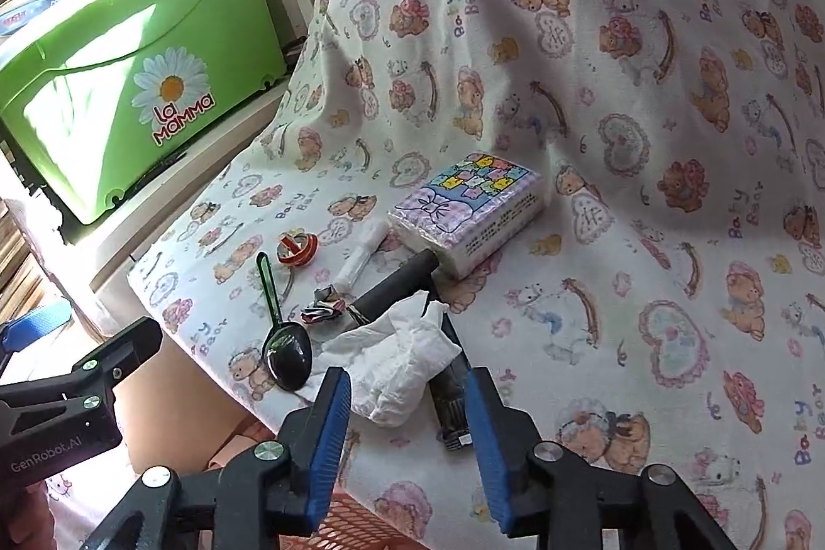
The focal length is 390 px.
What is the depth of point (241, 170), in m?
0.36
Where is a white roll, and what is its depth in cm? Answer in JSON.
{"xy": [363, 251], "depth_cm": 21.9}
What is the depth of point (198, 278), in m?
0.26
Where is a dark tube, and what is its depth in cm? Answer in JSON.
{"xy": [401, 283], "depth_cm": 18.4}
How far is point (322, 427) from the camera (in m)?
0.09
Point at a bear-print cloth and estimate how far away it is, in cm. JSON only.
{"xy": [690, 245], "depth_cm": 16.9}
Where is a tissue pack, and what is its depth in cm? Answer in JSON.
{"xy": [470, 214], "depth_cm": 18.2}
